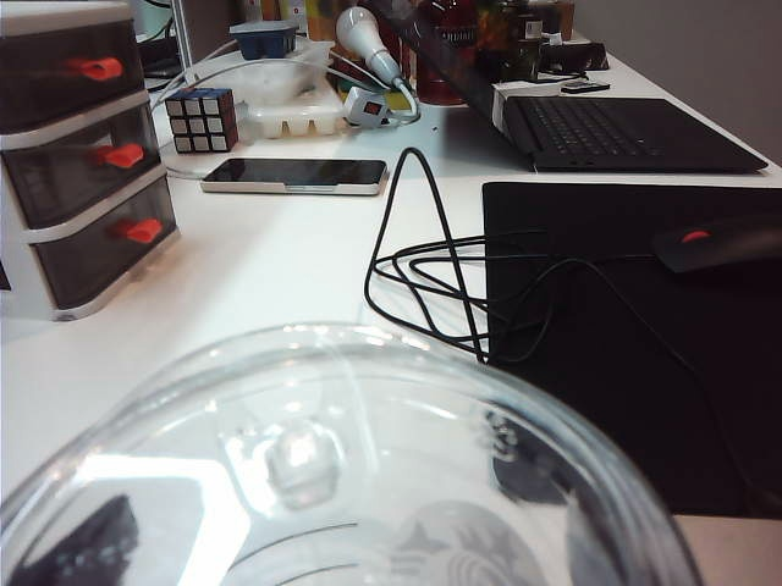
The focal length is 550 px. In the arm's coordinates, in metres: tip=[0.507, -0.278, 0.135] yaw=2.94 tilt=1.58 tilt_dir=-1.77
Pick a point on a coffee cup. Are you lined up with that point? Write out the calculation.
Coffee cup: at (343, 477)
Where the gripper would land if lowered straight down: below the picture
Error right in the picture ≈ -0.021 m
Error up in the picture ≈ 0.087 m
Picture right, in the arm's axes = (cos(yaw), sin(yaw)) = (cos(2.94), sin(2.94)) = (-0.980, 0.200)
Picture up, in the arm's axes = (-sin(yaw), cos(yaw)) = (-0.200, -0.980)
Move = error right · picture right + error up · picture up = -0.021 · (-0.980, 0.200) + 0.087 · (-0.200, -0.980) = (0.003, -0.089) m
Target = tip + move = (0.507, -0.278) + (0.003, -0.089) = (0.510, -0.367) m
Distance to move = √(0.003² + (-0.089)²) = 0.089 m
Lined up (within 0.02 m)? 0.089 ≥ 0.02, so no
